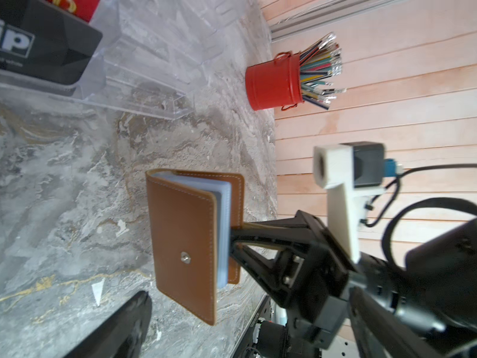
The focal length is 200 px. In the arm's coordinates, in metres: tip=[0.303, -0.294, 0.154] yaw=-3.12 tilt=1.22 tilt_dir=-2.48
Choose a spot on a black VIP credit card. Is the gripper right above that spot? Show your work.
Black VIP credit card: at (28, 39)
Where the gripper would land: (76, 269)
Gap right in the picture: about -0.050 m
Gap up in the picture: about 0.126 m
Picture right, in the arm's axes = (cos(yaw), sin(yaw)) = (cos(-3.12), sin(-3.12)) = (-1.000, -0.022)
Picture up, in the arm's axes = (-sin(yaw), cos(yaw)) = (0.022, -1.000)
Move = gap right * picture right + gap up * picture up = -0.050 * (-1.000, -0.022) + 0.126 * (0.022, -1.000) = (0.053, -0.125) m
Target = tip + move = (0.303, -0.294) + (0.053, -0.125) = (0.356, -0.419) m
Length of the move = sqrt(0.053^2 + (-0.125)^2) = 0.136 m
Lined up (within 0.02 m)? 0.136 >= 0.02, so no
